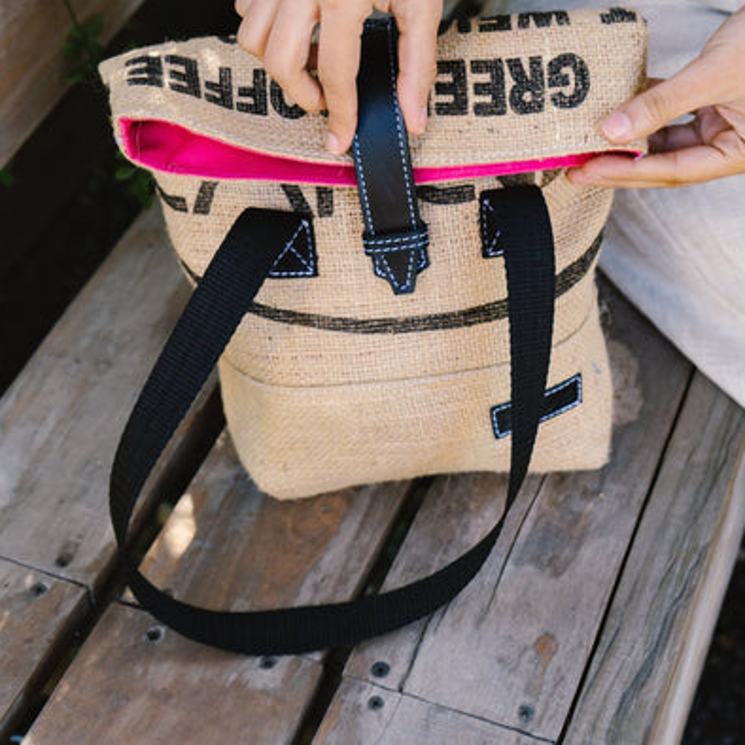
From the camera, how far is the point at (473, 305)?
a: 577 millimetres b: 890 millimetres

b

I'd like the distance from the camera to the folded bag top flap.
a: 1537 millimetres b: 839 millimetres

b

closest to cam between the point at (369, 118) and the point at (288, 498)?
a: the point at (369, 118) b: the point at (288, 498)

a

